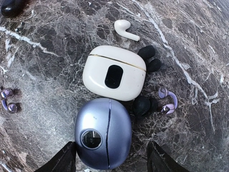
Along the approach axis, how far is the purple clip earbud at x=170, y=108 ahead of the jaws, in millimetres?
22 mm

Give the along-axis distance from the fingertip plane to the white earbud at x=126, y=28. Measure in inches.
2.7 in

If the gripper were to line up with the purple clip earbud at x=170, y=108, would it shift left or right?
right

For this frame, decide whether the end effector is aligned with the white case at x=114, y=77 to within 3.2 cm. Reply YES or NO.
NO

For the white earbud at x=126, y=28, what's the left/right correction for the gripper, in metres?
right 0.015 m

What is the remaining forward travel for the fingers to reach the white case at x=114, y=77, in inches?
1.1 in

